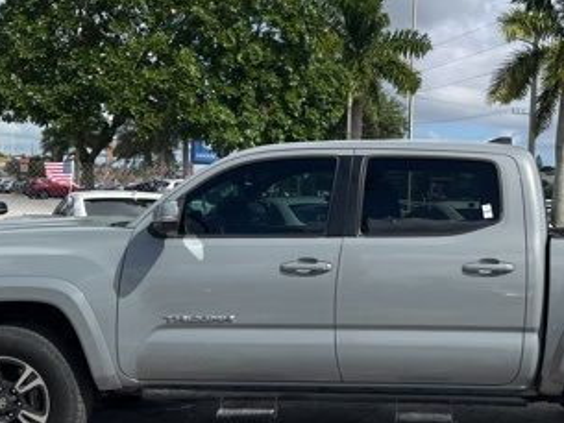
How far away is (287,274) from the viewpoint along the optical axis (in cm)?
509

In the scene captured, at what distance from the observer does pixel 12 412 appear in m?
5.41

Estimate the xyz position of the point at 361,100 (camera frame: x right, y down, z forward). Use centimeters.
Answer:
(283, -394, 3358)

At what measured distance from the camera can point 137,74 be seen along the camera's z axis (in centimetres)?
2251

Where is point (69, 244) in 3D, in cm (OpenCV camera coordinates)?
(-115, 18, 537)

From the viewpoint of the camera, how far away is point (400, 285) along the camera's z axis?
16.3ft

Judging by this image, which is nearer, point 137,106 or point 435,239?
point 435,239

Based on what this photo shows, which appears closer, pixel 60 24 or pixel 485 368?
pixel 485 368

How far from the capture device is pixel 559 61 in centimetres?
2529

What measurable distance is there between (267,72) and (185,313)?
20.7 m

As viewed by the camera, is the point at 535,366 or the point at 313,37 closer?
the point at 535,366

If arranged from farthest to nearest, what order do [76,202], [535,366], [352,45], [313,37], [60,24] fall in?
1. [352,45]
2. [313,37]
3. [60,24]
4. [76,202]
5. [535,366]

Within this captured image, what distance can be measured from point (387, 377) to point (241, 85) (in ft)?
67.3

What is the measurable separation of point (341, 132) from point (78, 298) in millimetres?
34321

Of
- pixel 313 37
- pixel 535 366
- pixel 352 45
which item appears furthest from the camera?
pixel 352 45

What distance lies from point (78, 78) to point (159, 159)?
39009 mm

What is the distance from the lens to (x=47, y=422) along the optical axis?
17.5 feet

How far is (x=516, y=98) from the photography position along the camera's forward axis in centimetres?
2686

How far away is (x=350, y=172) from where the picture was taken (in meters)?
5.24

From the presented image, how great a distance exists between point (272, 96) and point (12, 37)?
6713mm

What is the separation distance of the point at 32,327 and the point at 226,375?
1.14 metres

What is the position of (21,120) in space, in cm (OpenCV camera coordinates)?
(-620, -217, 2380)

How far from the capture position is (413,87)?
109 feet
